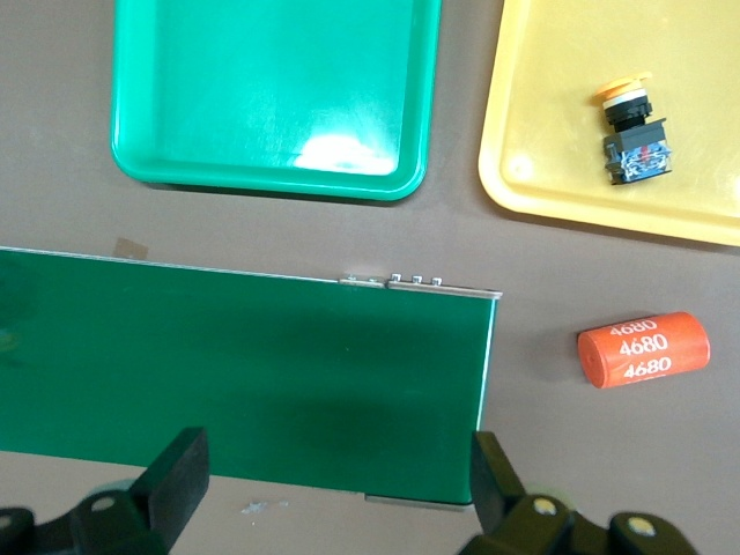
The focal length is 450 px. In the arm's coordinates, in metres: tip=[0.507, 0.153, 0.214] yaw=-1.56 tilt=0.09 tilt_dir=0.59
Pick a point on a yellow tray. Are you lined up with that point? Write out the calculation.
Yellow tray: at (563, 46)
Where the gripper would land: (365, 355)
Error right in the picture ≈ 0.161 m
Error up in the picture ≈ 0.235 m
Picture right, in the arm's axes = (cos(yaw), sin(yaw)) = (cos(-1.56), sin(-1.56)) = (0.011, -1.000)
Picture up, in the arm's axes = (-sin(yaw), cos(yaw)) = (1.000, 0.011)
Move = error right × picture right + error up × picture up = 0.161 × (0.011, -1.000) + 0.235 × (1.000, 0.011) = (0.237, -0.158) m
Target = tip + move = (0.507, 0.153) + (0.237, -0.158) = (0.744, -0.005) m
Distance to move = √(0.237² + (-0.158)²) = 0.285 m
Lined up (within 0.02 m)? 0.285 ≥ 0.02, so no
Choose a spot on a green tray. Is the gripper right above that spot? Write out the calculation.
Green tray: at (268, 95)
Where the gripper would land: (365, 355)
Error right in the picture ≈ -0.081 m
Error up in the picture ≈ 0.205 m
Picture right, in the arm's axes = (cos(yaw), sin(yaw)) = (cos(-1.56), sin(-1.56)) = (0.011, -1.000)
Picture up, in the arm's axes = (-sin(yaw), cos(yaw)) = (1.000, 0.011)
Move = error right × picture right + error up × picture up = -0.081 × (0.011, -1.000) + 0.205 × (1.000, 0.011) = (0.204, 0.083) m
Target = tip + move = (0.507, 0.153) + (0.204, 0.083) = (0.711, 0.236) m
Distance to move = √(0.204² + 0.083²) = 0.220 m
Lined up (within 0.02 m)? 0.220 ≥ 0.02, so no
